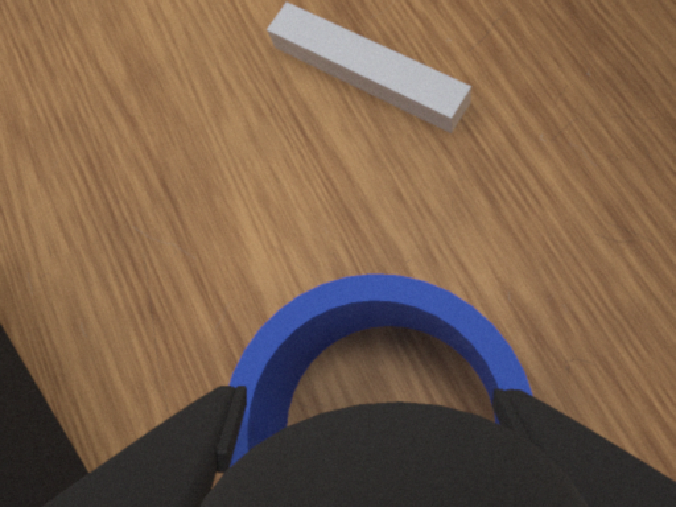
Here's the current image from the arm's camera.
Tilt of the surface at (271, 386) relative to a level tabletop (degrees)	90
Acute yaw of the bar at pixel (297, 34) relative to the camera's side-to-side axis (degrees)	33
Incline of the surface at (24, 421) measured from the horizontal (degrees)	90
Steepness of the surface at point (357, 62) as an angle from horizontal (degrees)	1
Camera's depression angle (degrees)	71
